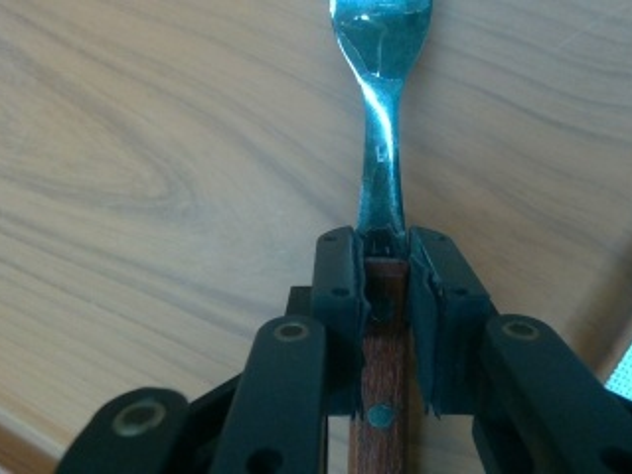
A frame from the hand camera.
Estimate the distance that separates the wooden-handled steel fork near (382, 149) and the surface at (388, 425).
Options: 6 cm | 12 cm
6 cm
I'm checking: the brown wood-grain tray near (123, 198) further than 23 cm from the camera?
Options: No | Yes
No
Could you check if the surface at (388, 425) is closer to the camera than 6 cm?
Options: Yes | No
No
